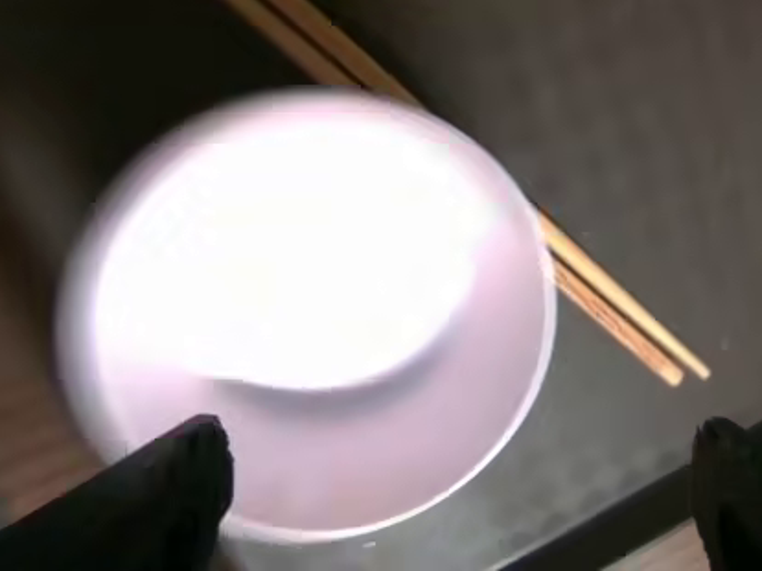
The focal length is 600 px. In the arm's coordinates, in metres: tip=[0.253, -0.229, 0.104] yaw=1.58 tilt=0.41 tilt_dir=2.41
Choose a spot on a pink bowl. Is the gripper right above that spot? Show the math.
Pink bowl: at (311, 314)
Spot straight below the gripper: (365, 303)
Error right in the image ≈ -0.016 m
Error up in the image ≈ -0.003 m
Image right, in the arm's axes = (cos(yaw), sin(yaw)) = (cos(1.58), sin(1.58)) = (-0.009, 1.000)
Image up, in the arm's axes = (-sin(yaw), cos(yaw)) = (-1.000, -0.009)
Move = error right * image right + error up * image up = -0.016 * (-0.009, 1.000) + (-0.003) * (-1.000, -0.009) = (0.003, -0.016) m
New position = tip + move = (0.253, -0.229) + (0.003, -0.016) = (0.256, -0.245) m
Distance to move = sqrt(0.003^2 + (-0.016)^2) = 0.016 m
Lined up (within 0.02 m)? 0.016 < 0.02, so yes
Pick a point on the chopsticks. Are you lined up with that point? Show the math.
Chopsticks: at (606, 299)
Spot straight below the gripper: (365, 303)
Error right in the image ≈ 0.093 m
Error up in the image ≈ -0.009 m
Image right, in the arm's axes = (cos(yaw), sin(yaw)) = (cos(1.58), sin(1.58)) = (-0.009, 1.000)
Image up, in the arm's axes = (-sin(yaw), cos(yaw)) = (-1.000, -0.009)
Move = error right * image right + error up * image up = 0.093 * (-0.009, 1.000) + (-0.009) * (-1.000, -0.009) = (0.008, 0.093) m
New position = tip + move = (0.253, -0.229) + (0.008, 0.093) = (0.261, -0.136) m
Distance to move = sqrt(0.008^2 + 0.093^2) = 0.093 m
Lined up (within 0.02 m)? 0.093 >= 0.02, so no
